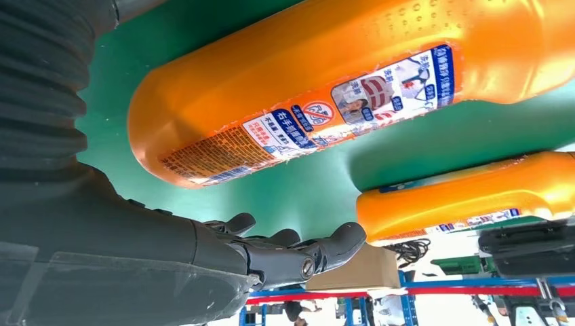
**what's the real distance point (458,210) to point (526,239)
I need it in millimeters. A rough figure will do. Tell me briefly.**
Straight line: 470 millimeters.

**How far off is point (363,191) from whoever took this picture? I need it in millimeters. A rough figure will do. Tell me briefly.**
About 437 millimeters.

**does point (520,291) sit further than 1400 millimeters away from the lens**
Yes.

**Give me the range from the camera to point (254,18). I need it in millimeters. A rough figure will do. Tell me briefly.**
Looks like 182 millimeters.

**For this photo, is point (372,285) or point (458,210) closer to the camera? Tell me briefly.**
Closer: point (458,210)

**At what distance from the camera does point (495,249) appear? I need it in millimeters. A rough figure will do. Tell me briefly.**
Somewhere near 683 millimeters.

